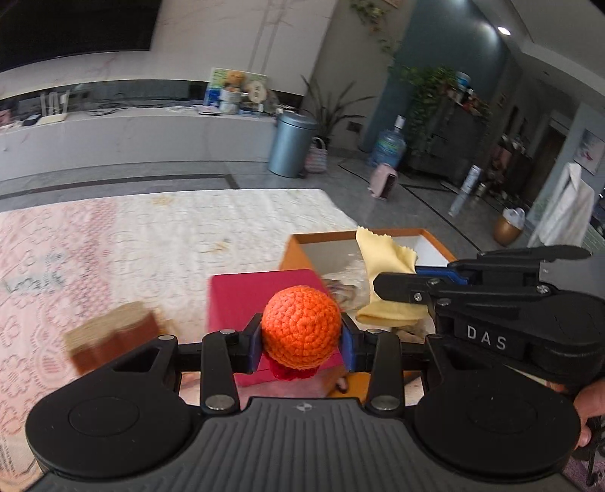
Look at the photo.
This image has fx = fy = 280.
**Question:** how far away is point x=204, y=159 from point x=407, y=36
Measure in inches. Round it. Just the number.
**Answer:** 80

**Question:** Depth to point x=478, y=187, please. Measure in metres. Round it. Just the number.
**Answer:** 3.35

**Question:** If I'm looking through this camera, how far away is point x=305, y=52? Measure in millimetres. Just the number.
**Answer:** 1653

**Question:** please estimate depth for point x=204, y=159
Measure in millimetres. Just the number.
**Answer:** 1634

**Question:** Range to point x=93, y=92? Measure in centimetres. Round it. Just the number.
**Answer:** 115

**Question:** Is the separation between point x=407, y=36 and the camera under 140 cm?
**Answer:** nope

